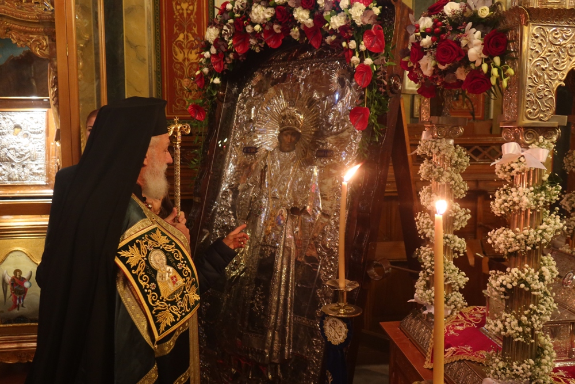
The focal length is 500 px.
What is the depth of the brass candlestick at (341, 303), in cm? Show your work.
Edge pixels: (321, 308), (360, 308)
Real size ≈ 12.9 cm
Size in pixels = 360 - 321 = 39 px
Distance = focal length · real size / size in pixels = 500 · 12.9 / 39 = 165.4 cm
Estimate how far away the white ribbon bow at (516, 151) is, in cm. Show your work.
Edge pixels: (490, 164), (546, 168)
Real size ≈ 18.9 cm
Size in pixels = √((546 - 490)² + (168 - 164)²) = 56 px
Distance = focal length · real size / size in pixels = 500 · 18.9 / 56 = 168.8 cm
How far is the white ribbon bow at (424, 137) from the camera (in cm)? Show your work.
Edge pixels: (427, 128), (411, 155)
Real size ≈ 14.3 cm
Size in pixels = √((427 - 411)² + (155 - 128)²) = 31 px
Distance = focal length · real size / size in pixels = 500 · 14.3 / 31 = 230.6 cm
